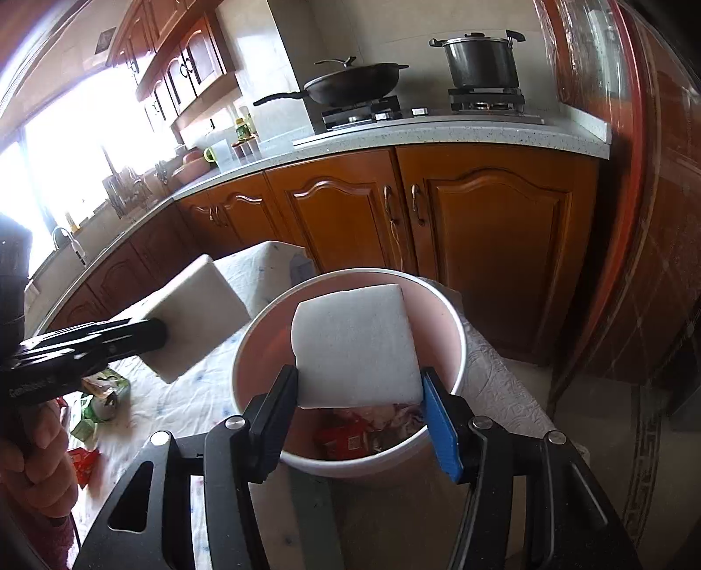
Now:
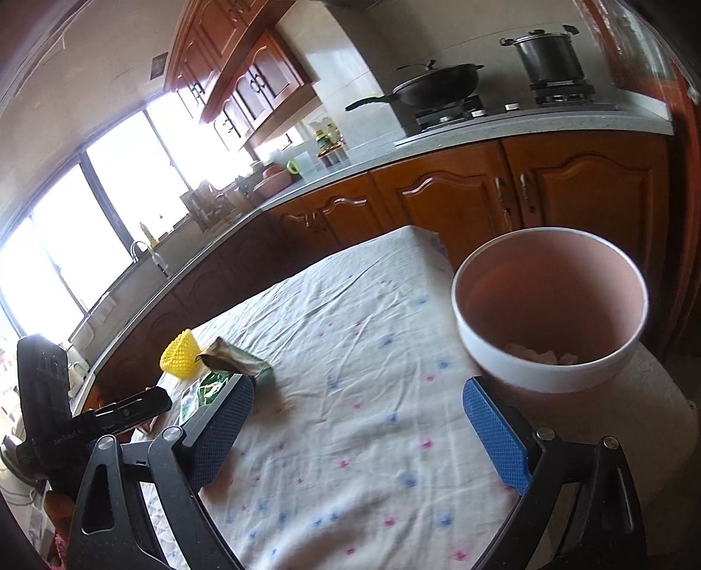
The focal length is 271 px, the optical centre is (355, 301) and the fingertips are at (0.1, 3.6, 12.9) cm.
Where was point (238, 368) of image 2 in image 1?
[93, 390]
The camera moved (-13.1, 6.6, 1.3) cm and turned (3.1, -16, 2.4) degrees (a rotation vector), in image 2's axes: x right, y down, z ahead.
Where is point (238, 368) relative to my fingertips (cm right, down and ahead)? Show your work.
Same point in image 1: (93, 390)
Lens distortion: too large to triangulate
Depth by eye ≈ 26.0 cm
Right of the camera ≈ -12.3 cm
Down from the camera ≈ 7.1 cm
Offset = (right, down, depth) - fingertips = (-12.3, 7.1, 26.0) - (0.1, 3.6, 12.9) = (-12.4, 3.5, 13.1) cm
Between the fingers? no
